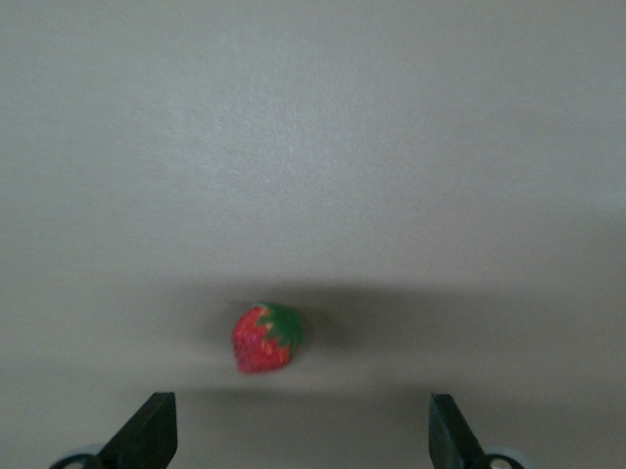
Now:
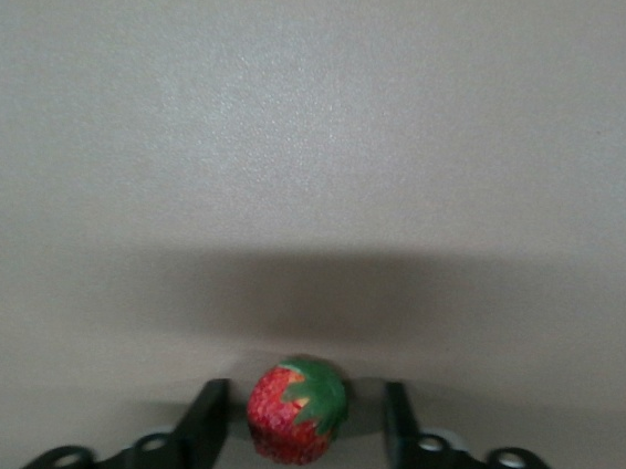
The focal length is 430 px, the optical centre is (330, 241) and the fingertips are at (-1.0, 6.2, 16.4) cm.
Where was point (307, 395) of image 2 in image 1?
[271, 322]
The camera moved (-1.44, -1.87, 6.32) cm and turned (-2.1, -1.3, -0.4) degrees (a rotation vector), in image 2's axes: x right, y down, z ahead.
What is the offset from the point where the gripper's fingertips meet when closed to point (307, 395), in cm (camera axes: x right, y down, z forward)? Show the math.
Same point in image 1: (271, 322)
Lens distortion: small
With the camera's turn undone = (271, 322) rotated by (2.1, 1.3, 0.4) degrees = (281, 305)
Parallax in y = 305 - 395 = -90 px
Pixels from centre = 305 - 241 = 64 px
Depth = (focal length * move down - pixels from centre * move ahead) / parallax = (430 * (-1.87) - 64 * 6.32) / (-90) = (-804.1 - 404.48) / (-90) = -1208.58 / (-90) = 13.4 cm
Right of the camera = (x - centre x) * depth / focal length = (307 - 330) * 13.4 / 430 = -0.7 cm
Down from the camera = (y - centre y) * depth / focal length = (395 - 241) * 13.4 / 430 = 4.8 cm
Offset = (right, down, depth) - fingertips = (-0.7, 4.8, 13.4) - (-1.0, 6.2, 16.4) = (0.3, -1.4, -3.0) cm
Would closing now pinch that exact spot? maybe
